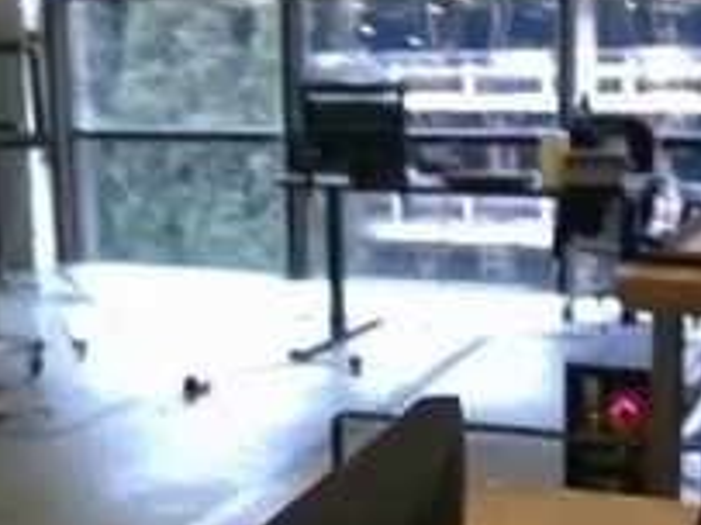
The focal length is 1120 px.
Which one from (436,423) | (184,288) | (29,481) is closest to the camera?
(436,423)

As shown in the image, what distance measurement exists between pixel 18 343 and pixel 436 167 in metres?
1.894

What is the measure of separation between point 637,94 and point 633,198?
552mm

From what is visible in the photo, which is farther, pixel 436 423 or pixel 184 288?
pixel 184 288

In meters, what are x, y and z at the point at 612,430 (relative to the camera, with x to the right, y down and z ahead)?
(0.649, 0.411, 2.699)

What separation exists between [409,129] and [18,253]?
1.915m

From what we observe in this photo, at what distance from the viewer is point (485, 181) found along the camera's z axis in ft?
15.428

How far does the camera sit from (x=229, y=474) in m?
3.499

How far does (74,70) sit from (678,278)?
14.454ft

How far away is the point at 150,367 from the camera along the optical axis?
4.790 m

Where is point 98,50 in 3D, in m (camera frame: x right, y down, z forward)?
(-1.225, -1.057, 5.738)

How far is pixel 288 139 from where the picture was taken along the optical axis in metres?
5.073

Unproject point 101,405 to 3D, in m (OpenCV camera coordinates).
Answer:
(-0.908, 0.532, 4.333)

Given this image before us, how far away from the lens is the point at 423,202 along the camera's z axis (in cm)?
506.9

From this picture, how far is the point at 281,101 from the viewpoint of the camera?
5.339m

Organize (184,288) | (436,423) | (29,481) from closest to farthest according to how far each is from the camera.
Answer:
(436,423)
(29,481)
(184,288)

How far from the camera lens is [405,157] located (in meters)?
4.770

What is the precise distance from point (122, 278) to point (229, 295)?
0.591 meters

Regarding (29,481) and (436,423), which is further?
(29,481)

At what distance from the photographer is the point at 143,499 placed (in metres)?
3.346

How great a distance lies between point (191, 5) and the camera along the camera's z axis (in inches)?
216.26

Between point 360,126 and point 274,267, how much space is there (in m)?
0.974
